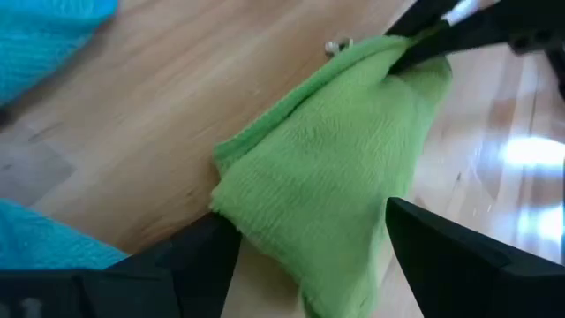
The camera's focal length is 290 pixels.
In the picture, would the green towel @ (314, 164) be moved right or left to get to the blue towel @ (48, 26)?
=> Left
For the blue towel @ (48, 26) to reach the green towel @ (314, 164), which vertical direction in the image does it need to move?
=> Down
